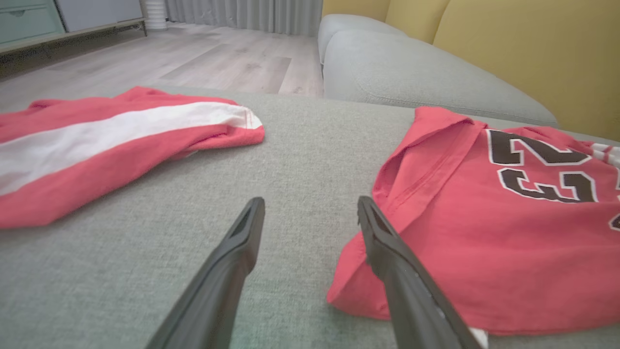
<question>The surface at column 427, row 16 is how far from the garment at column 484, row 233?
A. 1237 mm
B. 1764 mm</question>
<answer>B.</answer>
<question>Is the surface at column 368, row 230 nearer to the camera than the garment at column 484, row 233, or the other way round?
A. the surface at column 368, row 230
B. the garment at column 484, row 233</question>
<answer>A.</answer>
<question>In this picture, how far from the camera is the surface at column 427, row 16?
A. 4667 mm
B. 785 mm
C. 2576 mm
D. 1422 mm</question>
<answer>D.</answer>
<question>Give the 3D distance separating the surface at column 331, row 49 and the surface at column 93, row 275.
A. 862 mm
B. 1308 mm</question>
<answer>B.</answer>
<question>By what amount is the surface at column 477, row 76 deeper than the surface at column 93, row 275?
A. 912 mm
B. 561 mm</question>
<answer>B.</answer>
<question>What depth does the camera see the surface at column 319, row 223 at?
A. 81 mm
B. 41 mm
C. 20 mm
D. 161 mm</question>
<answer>D.</answer>
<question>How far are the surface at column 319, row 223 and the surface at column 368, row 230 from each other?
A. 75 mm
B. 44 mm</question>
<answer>A.</answer>
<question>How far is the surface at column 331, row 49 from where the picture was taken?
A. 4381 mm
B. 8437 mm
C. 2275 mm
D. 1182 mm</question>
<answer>D.</answer>
